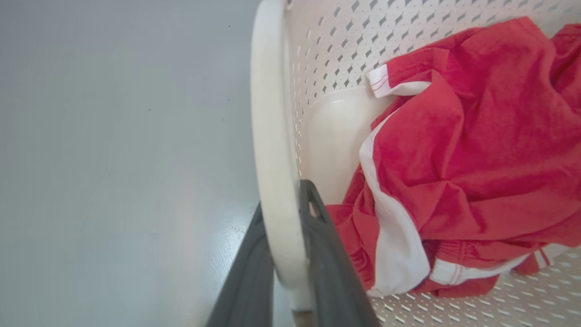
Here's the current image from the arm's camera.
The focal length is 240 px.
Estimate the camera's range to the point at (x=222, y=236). The point at (x=222, y=236) appears at a camera distance of 29.6 centimeters.
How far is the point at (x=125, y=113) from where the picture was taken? The camera's distance to the point at (x=125, y=113) comes out to 29.7 centimeters.
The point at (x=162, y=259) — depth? The camera's distance to the point at (x=162, y=259) comes out to 29.0 centimeters.
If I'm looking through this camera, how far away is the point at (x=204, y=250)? The point at (x=204, y=250) sits 29.4 centimeters from the camera.
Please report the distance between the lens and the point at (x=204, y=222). The point at (x=204, y=222) lies at roughly 29.5 centimeters from the camera.
